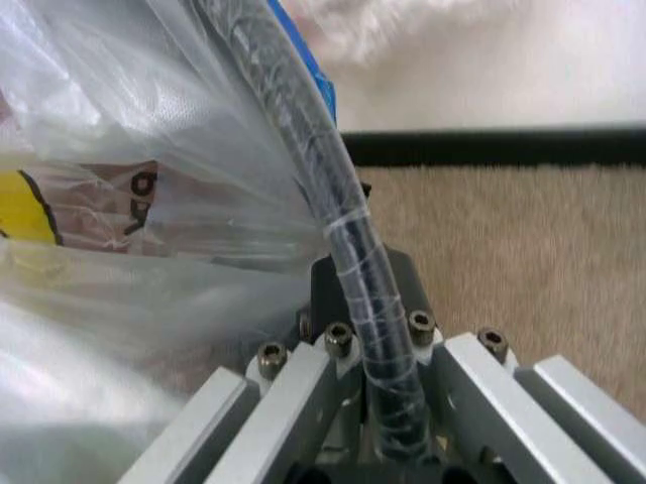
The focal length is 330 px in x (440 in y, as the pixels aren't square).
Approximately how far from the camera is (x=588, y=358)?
0.338m

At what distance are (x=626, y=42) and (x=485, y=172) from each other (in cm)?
17.6

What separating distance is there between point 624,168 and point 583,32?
0.527 ft

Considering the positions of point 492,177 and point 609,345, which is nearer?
point 609,345

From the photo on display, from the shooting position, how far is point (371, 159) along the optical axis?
0.533m

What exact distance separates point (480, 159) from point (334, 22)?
276 millimetres

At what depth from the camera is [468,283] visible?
41.2 centimetres

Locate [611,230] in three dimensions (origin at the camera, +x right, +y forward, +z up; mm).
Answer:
(349, 388, 13)

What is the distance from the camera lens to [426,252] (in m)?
0.448

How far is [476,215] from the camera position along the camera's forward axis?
44.9 cm

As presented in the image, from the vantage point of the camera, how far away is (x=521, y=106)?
0.411 m

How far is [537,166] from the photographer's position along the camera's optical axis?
0.448 m

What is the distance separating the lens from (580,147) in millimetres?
417

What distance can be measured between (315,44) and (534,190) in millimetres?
329

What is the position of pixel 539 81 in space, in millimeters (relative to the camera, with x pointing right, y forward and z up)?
(262, 386, 147)

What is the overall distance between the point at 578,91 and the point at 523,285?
7.19 inches

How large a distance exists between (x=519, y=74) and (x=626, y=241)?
19.2 cm

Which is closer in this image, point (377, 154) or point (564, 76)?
point (564, 76)

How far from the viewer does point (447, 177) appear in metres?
0.488

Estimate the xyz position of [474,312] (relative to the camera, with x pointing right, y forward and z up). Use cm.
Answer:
(18.8, 39.5, -6.1)

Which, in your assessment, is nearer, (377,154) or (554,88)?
(554,88)
